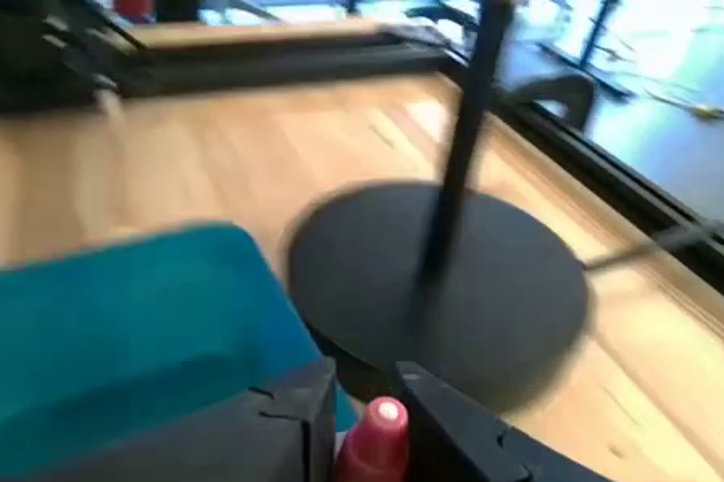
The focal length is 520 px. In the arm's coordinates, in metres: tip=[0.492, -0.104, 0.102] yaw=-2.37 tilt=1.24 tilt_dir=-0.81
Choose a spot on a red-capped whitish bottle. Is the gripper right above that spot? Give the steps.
Red-capped whitish bottle: pixel (373, 469)
Spot straight below the gripper: below the image
Error right in the image ≈ -0.002 m
Error up in the image ≈ -0.026 m, after correcting for the viewing angle (in raw pixels, the point is above the landing spot)
Image right, in the arm's axes = (cos(yaw), sin(yaw)) = (cos(-2.37), sin(-2.37)) = (-0.717, -0.697)
Image up, in the arm's axes = (-sin(yaw), cos(yaw)) = (0.697, -0.717)
Move = error right × image right + error up × image up = -0.002 × (-0.717, -0.697) + (-0.026) × (0.697, -0.717) = (-0.017, 0.020) m
Goal = tip + move = (0.492, -0.104) + (-0.017, 0.020) = (0.475, -0.084) m
Length of the move = √((-0.017)² + 0.020²) = 0.026 m
Lined up (within 0.02 m)? 0.026 ≥ 0.02, so no
